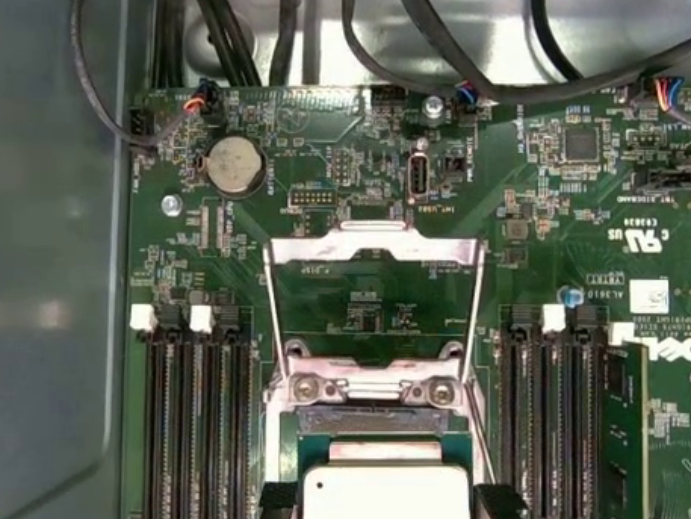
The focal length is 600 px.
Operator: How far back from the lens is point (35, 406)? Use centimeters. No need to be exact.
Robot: Roughly 17 centimeters.
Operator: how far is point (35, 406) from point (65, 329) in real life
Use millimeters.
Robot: Roughly 25 millimeters.
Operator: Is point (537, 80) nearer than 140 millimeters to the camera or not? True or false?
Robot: False.
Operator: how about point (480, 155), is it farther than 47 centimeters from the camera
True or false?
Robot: False.
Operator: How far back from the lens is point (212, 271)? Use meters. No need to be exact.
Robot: Roughly 0.22 meters.
